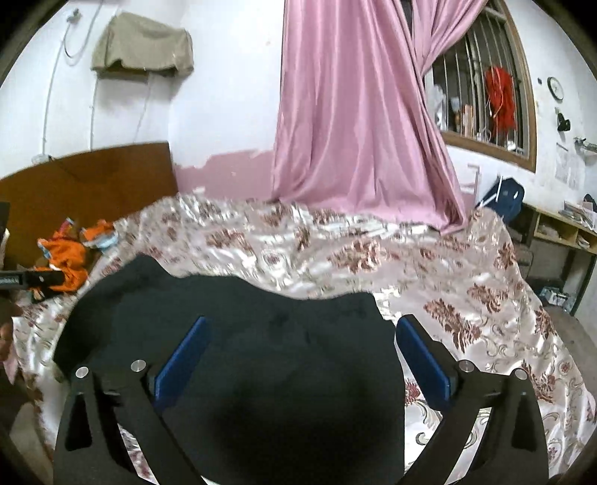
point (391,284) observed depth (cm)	47
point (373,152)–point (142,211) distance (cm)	136
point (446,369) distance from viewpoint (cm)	6
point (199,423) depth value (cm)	15
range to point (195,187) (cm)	156
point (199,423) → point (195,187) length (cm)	166
